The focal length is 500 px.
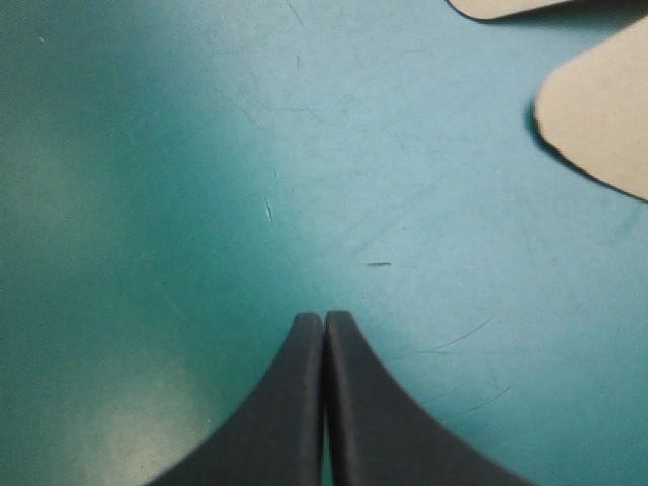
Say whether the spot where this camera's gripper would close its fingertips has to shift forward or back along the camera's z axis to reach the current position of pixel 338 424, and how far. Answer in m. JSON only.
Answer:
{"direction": "back", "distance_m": 0.040}

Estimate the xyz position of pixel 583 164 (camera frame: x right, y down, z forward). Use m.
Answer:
(0.106, -0.022, 0.203)

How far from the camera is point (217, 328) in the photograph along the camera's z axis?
7.80 inches

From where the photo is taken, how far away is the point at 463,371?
18.8cm

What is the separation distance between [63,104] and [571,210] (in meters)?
0.222

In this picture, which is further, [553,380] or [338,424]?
[553,380]

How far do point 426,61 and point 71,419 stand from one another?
0.673 ft

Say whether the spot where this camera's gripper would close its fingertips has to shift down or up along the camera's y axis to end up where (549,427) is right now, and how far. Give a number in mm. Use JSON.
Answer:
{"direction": "down", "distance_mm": 44}

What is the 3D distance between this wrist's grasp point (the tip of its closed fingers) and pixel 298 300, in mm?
79

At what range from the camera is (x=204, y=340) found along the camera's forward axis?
197mm

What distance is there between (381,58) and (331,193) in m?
0.066

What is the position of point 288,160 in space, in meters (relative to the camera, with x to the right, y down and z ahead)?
(-0.014, -0.025, 0.213)

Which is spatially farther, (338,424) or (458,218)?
(458,218)

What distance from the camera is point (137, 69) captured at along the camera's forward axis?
0.751ft

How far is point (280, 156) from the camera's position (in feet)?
0.702

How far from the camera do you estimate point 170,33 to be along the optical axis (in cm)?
23.2

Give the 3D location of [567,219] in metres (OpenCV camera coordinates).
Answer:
(0.098, 0.000, 0.199)

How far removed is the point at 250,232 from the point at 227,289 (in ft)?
0.081

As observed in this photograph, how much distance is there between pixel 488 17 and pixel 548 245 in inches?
4.06

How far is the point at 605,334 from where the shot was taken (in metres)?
0.188

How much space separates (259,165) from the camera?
0.214m

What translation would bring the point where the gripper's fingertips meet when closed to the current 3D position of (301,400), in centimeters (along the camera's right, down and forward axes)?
(-0.5, -0.3, -4.1)

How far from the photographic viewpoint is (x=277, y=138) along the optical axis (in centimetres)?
21.6

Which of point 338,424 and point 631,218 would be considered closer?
point 338,424

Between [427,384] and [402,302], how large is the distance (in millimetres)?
31
